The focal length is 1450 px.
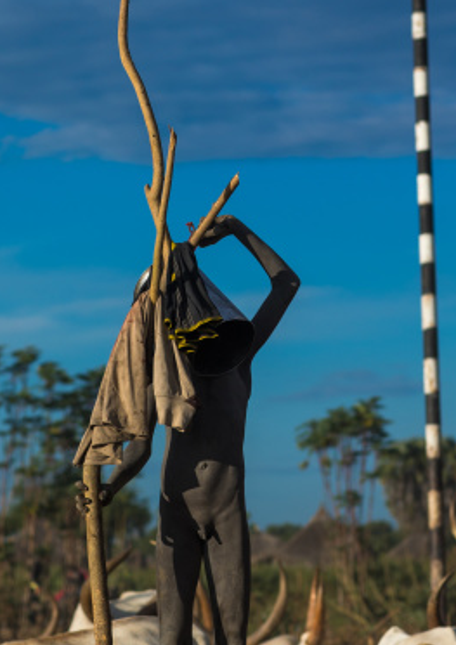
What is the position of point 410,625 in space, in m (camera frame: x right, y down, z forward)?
(2.38, 3.95, 18.92)

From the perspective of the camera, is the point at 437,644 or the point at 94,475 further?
the point at 437,644

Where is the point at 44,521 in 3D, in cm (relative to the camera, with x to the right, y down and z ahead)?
(-312, 338, 2490)

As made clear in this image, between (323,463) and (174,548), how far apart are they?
18.4m

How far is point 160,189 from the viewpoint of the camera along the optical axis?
583 centimetres

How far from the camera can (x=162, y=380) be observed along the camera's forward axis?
5.84 metres

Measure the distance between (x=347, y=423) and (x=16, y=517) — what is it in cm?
577

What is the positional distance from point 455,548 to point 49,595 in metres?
8.78

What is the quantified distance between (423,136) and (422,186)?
1.78ft

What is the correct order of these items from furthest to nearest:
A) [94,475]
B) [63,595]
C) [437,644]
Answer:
[63,595] > [437,644] > [94,475]

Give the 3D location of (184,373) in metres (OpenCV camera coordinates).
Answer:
(-0.17, 0.21, 5.86)

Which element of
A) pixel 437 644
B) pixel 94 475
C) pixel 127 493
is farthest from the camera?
pixel 127 493

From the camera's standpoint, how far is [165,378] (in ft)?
19.2

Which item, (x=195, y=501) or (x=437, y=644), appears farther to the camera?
(x=437, y=644)

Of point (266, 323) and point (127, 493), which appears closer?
point (266, 323)

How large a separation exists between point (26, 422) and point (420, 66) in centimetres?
1087

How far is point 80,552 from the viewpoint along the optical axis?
2257 centimetres

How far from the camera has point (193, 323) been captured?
587cm

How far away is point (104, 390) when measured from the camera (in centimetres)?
590

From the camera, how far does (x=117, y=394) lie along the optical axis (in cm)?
591

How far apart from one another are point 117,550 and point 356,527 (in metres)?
7.02

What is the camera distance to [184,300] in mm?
5956

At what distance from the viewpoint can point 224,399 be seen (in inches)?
246
